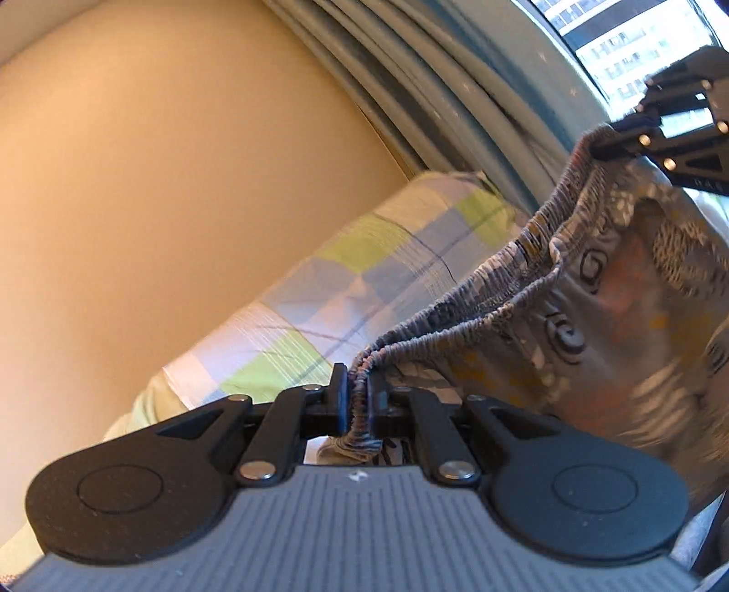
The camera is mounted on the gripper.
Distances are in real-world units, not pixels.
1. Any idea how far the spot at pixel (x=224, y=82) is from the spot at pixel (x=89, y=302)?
Best guess: 75.1 centimetres.
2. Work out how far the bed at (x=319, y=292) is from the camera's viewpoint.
Approximately 63.2 centimetres.
